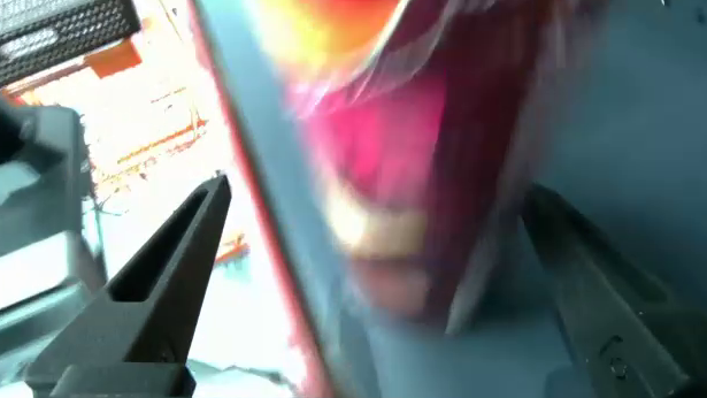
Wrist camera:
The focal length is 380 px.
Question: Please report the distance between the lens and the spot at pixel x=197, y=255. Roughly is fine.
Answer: 4 in.

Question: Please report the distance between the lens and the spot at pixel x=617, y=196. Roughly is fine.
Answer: 8 in.

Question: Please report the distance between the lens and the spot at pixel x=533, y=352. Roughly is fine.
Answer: 7 in.

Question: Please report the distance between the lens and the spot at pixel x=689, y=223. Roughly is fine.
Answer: 8 in.

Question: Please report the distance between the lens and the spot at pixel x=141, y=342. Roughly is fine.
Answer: 3 in.

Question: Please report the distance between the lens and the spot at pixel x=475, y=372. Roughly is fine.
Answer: 7 in.

